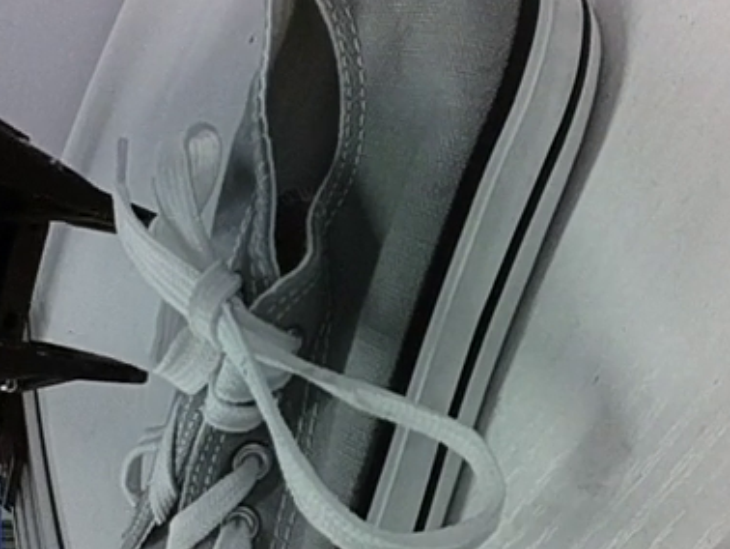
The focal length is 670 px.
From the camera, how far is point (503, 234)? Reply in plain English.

Point (503, 234) lies at roughly 13.0 cm from the camera.

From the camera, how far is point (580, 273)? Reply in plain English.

Point (580, 273) lies at roughly 13.3 cm from the camera.

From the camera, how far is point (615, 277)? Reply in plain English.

Point (615, 277) lies at roughly 12.6 cm from the camera.

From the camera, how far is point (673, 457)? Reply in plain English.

Point (673, 457) lies at roughly 10.8 cm from the camera.

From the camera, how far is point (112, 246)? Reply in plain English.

Point (112, 246) lies at roughly 39.2 cm from the camera.

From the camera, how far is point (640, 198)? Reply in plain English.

Point (640, 198) lies at roughly 12.5 cm from the camera.

